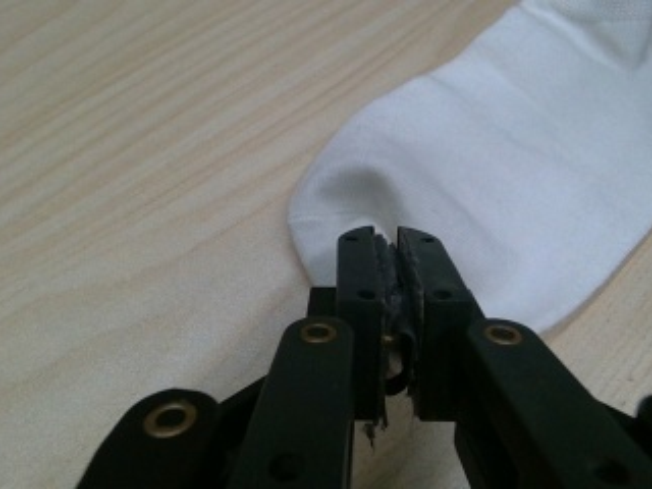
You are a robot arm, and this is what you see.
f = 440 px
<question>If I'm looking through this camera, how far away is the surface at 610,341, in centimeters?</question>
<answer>approximately 11 cm</answer>
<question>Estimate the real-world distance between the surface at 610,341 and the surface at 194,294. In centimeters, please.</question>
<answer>approximately 11 cm</answer>
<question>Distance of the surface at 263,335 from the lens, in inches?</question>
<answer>approximately 4 in</answer>
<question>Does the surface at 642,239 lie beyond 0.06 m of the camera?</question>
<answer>yes</answer>
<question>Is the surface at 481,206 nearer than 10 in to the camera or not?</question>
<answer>yes</answer>
